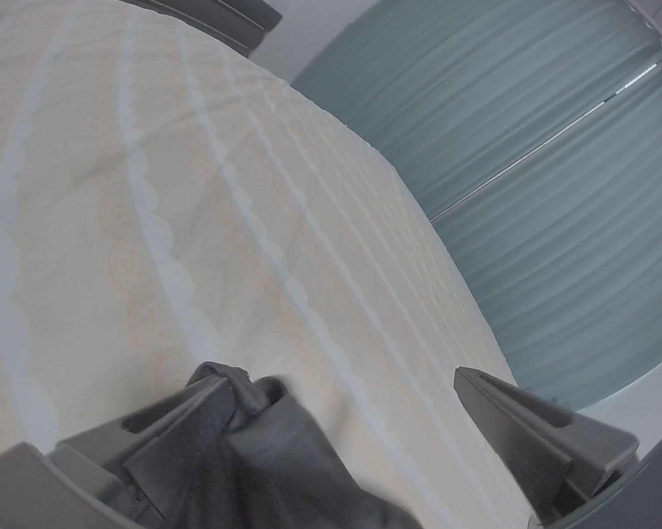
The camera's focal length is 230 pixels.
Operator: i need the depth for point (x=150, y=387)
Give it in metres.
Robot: 0.075 m.
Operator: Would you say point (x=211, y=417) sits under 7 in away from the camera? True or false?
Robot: True.
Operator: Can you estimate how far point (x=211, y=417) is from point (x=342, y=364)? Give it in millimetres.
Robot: 105 mm.
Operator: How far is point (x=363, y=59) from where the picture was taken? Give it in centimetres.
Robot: 135.0 cm.
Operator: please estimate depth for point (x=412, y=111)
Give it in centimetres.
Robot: 126.3 cm.
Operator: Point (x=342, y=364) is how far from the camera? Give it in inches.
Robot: 6.3 in.
